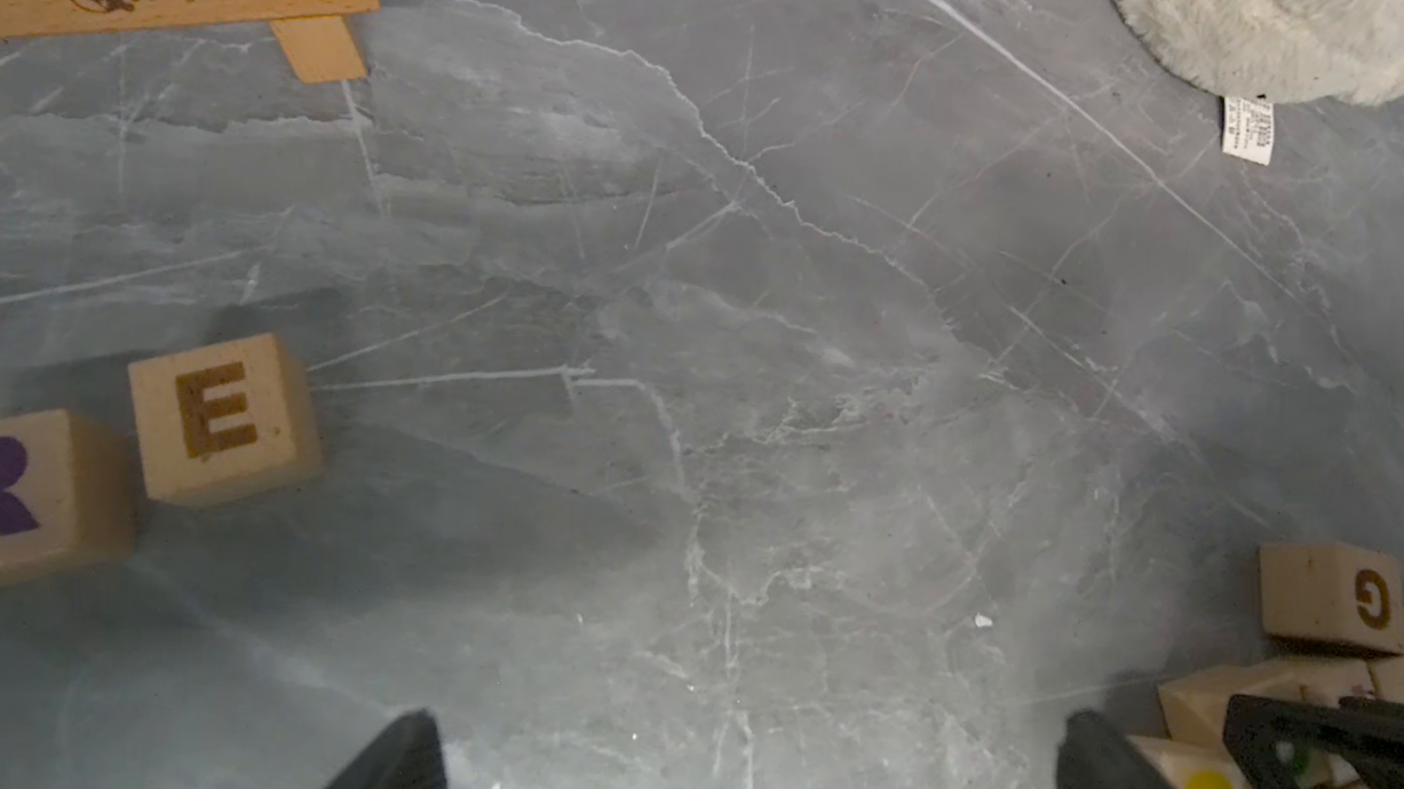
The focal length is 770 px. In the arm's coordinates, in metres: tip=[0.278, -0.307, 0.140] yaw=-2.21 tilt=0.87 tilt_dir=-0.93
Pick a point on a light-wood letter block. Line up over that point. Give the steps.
Light-wood letter block: at (17, 491)
Where the gripper would land: (614, 679)
Gap right in the image ≈ -0.130 m
Gap up in the image ≈ 0.038 m
Image right, in the arm's axes = (cos(yaw), sin(yaw)) = (cos(-2.21), sin(-2.21)) = (-0.597, -0.803)
Image up, in the arm's axes = (-sin(yaw), cos(yaw)) = (0.803, -0.597)
Move = gap right · image right + gap up · image up = -0.130 · (-0.597, -0.803) + 0.038 · (0.803, -0.597) = (0.108, 0.082) m
Target = tip + move = (0.278, -0.307) + (0.108, 0.082) = (0.386, -0.225) m
Length of the move = √(0.108² + 0.082²) = 0.136 m
Lined up before moving (within 0.02 m)? 0.136 ≥ 0.02, so no
